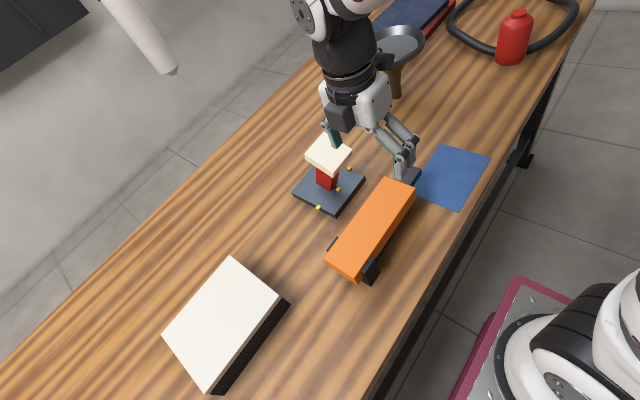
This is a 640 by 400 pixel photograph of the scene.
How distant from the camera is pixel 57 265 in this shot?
223.9 centimetres

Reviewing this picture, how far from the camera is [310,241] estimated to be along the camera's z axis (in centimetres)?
75.2

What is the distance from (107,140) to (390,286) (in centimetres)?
260.2

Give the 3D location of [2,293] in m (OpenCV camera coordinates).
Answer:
(-2.371, 0.698, 2.221)

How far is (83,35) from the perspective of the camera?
6.628ft

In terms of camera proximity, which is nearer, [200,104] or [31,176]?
[31,176]

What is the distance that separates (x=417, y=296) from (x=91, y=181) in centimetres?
271.8

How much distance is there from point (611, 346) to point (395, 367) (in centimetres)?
96.6

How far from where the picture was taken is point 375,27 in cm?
114.4

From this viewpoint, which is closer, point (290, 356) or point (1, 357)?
point (290, 356)

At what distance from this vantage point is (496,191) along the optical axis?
1298 millimetres

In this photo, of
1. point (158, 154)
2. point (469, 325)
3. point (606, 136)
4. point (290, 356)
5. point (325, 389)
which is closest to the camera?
point (325, 389)

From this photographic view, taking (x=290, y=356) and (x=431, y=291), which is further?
(x=431, y=291)

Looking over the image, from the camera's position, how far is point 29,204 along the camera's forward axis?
214.3cm

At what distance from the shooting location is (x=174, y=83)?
2.571m

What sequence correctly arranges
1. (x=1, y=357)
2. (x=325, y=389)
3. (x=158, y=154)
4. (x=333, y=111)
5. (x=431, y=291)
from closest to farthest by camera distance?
(x=333, y=111) < (x=325, y=389) < (x=431, y=291) < (x=1, y=357) < (x=158, y=154)

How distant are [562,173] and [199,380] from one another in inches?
69.69

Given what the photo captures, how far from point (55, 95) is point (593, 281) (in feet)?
10.484

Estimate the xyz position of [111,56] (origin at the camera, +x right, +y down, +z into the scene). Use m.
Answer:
(-1.526, -1.050, 2.176)

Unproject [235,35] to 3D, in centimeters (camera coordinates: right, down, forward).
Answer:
(-80.1, -155.9, 281.8)

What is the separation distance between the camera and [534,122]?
1.348 metres

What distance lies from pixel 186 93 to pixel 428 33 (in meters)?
2.295

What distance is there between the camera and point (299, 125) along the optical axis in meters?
1.027
